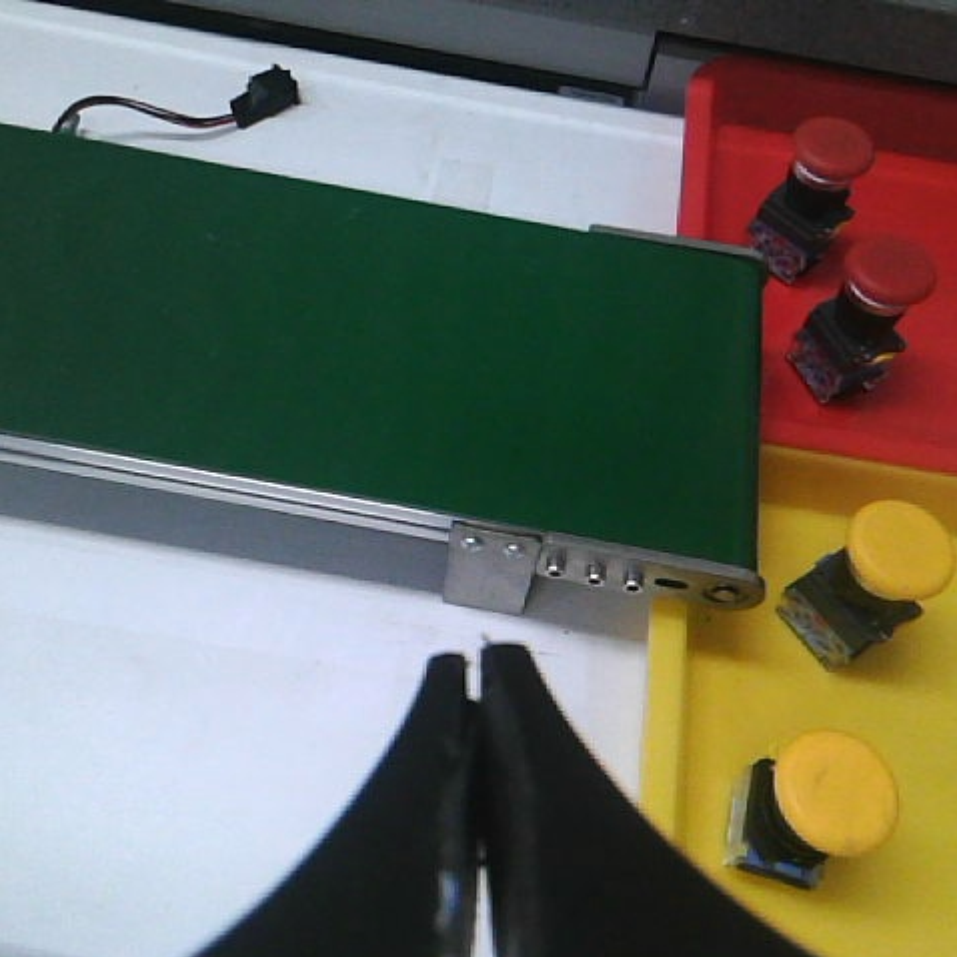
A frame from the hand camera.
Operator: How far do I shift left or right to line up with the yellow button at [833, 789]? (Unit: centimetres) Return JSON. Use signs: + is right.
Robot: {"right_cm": 10.6}
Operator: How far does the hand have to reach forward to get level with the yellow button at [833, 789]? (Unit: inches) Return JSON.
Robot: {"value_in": 5.9}
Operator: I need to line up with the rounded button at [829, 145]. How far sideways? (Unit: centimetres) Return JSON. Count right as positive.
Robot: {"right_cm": 15.8}
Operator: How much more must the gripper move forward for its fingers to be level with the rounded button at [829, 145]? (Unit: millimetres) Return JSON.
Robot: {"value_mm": 378}
